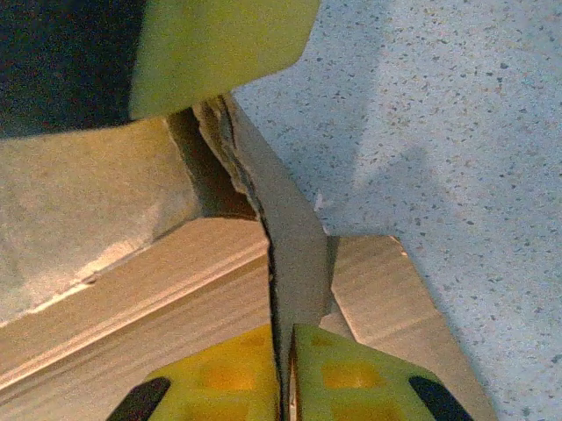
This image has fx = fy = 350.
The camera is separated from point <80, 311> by 9.1 inches.
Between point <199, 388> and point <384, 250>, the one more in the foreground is point <199, 388>.
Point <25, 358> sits 9.3 inches from the camera.
